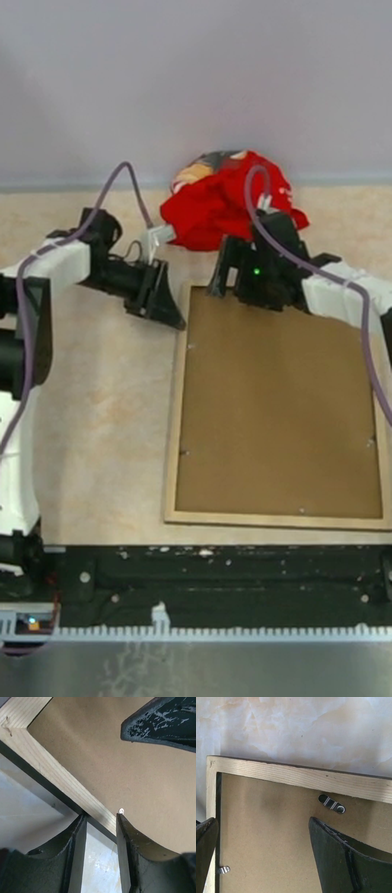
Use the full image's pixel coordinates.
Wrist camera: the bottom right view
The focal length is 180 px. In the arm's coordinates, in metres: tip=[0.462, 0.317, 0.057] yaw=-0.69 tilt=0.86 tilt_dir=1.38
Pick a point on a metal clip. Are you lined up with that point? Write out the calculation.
Metal clip: pixel (331, 803)
Spot straight below the gripper: (275, 814)
Error right in the picture ≈ 0.051 m
Error up in the picture ≈ 0.016 m
Picture right, in the arm's axes = (cos(yaw), sin(yaw)) = (cos(-0.69), sin(-0.69)) = (0.771, -0.637)
Picture up, in the arm's axes = (-sin(yaw), cos(yaw)) = (0.637, 0.771)
Move = error right × picture right + error up × picture up = 0.051 × (0.771, -0.637) + 0.016 × (0.637, 0.771) = (0.050, -0.020) m
Goal = tip + move = (0.462, 0.317) + (0.050, -0.020) = (0.512, 0.297) m
Distance to move = √(0.050² + (-0.020)²) = 0.054 m
Lined up (within 0.02 m)? 0.054 ≥ 0.02, so no
